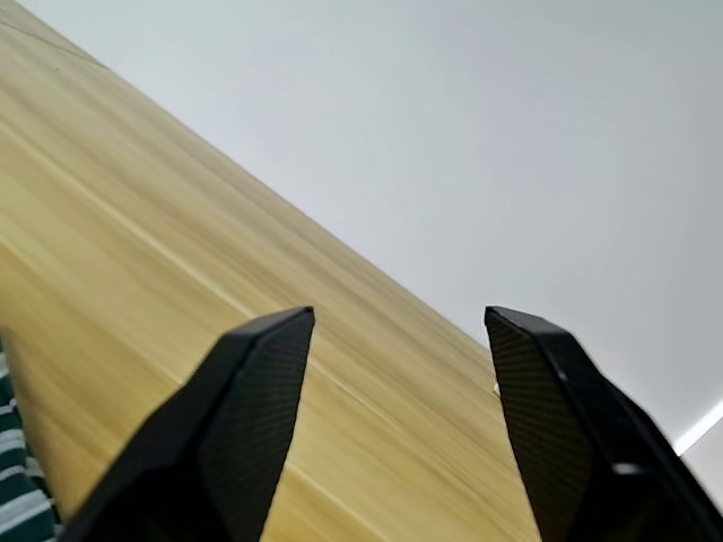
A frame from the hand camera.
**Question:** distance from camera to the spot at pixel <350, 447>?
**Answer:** 0.280 m

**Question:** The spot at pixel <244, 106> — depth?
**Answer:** 0.615 m

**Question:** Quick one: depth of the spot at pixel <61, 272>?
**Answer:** 0.249 m

